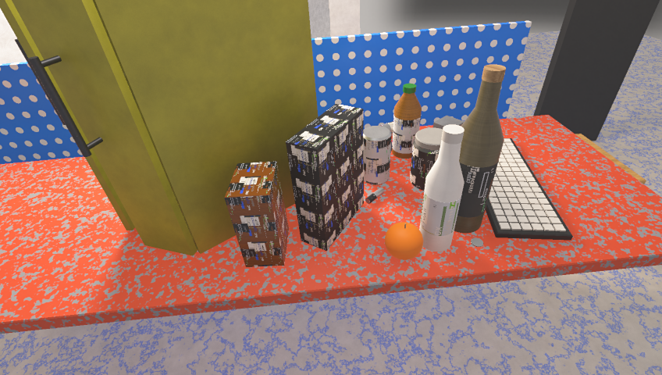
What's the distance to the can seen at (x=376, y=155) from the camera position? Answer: 74.4 centimeters.
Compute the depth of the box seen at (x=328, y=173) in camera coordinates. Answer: 56.4 centimeters.
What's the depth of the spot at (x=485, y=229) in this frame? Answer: 66.4 centimeters.
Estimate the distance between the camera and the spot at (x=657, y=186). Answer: 212.4 centimeters.
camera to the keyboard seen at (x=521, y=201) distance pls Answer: 69.6 centimeters.
